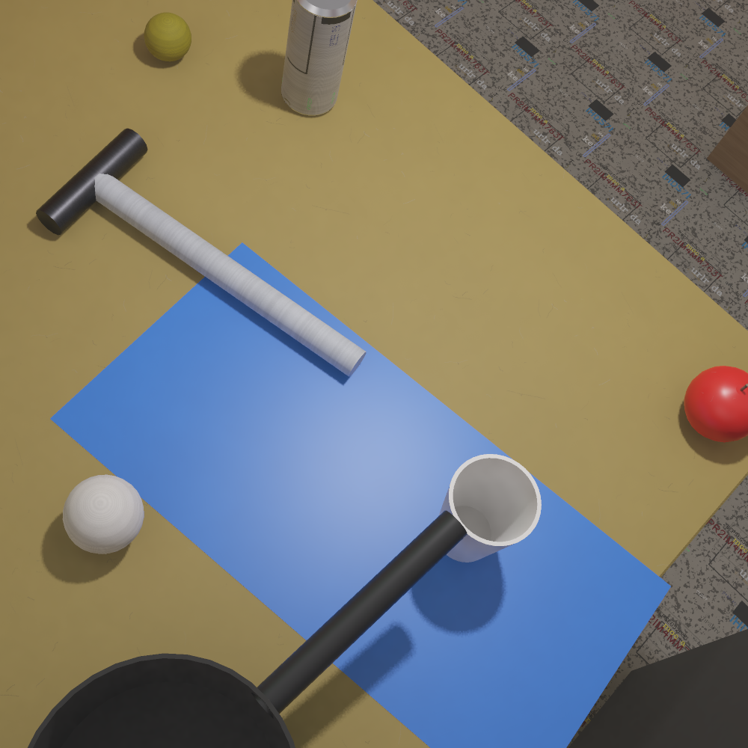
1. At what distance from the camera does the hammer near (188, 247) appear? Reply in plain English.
The estimated depth of the hammer near (188, 247) from the camera is 83.1 centimetres.
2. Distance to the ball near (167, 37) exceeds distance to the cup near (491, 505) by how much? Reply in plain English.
The front-to-back separation from the cup near (491, 505) back to the ball near (167, 37) is 11.8 centimetres.
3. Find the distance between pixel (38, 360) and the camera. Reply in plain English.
From the viewpoint of this photo, pixel (38, 360) is 79.5 centimetres away.
